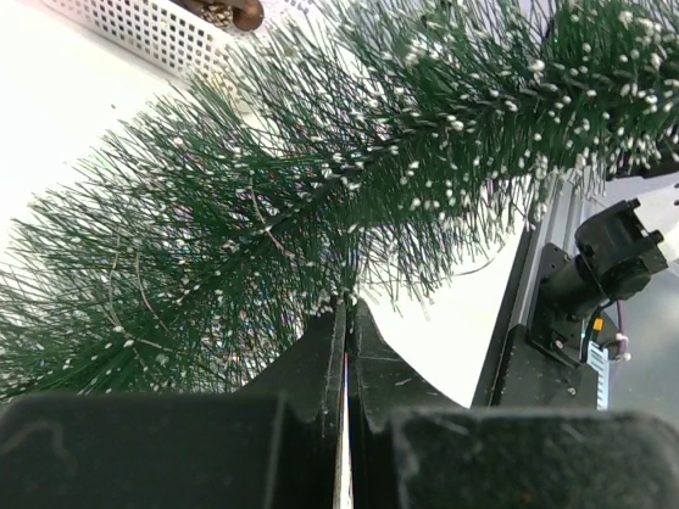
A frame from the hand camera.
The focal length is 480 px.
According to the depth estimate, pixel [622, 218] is 0.499 m from the camera.
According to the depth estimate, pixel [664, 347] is 0.654 m from the camera.
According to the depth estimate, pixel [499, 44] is 0.109 m from the camera.
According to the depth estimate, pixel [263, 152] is 0.124 m from the camera.
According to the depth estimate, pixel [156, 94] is 0.537 m from the camera.
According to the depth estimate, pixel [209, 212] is 0.131 m from the camera.
